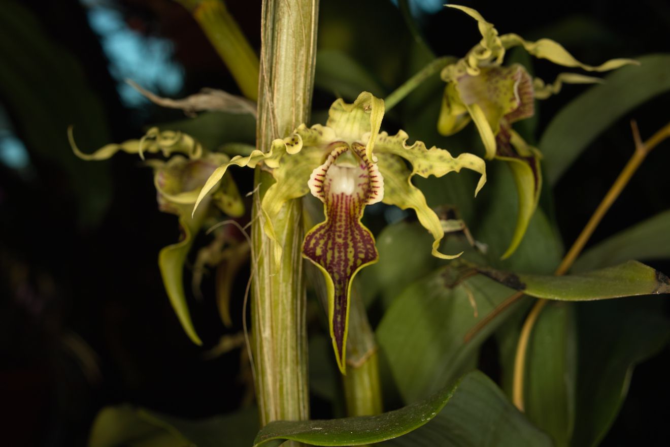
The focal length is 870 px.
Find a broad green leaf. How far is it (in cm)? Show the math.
Pixel: (437, 329)
Edges: (395, 382), (482, 276)
Apparent span = √((482 - 395)² + (382 - 276)²) = 137 px
Actual span ≈ 2.9 cm
Depth = focal length · actual span / apparent span = 870 · 2.9 / 137 = 18.4 cm
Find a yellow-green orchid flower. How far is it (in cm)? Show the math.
Pixel: (349, 190)
Edges: (337, 361), (383, 102)
Apparent span = √((383 - 337)² + (361 - 102)²) = 263 px
Actual span ≈ 4.7 cm
Depth = focal length · actual span / apparent span = 870 · 4.7 / 263 = 15.5 cm
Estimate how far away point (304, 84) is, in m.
0.158
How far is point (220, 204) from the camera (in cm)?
18.3
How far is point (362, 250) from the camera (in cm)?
15.3
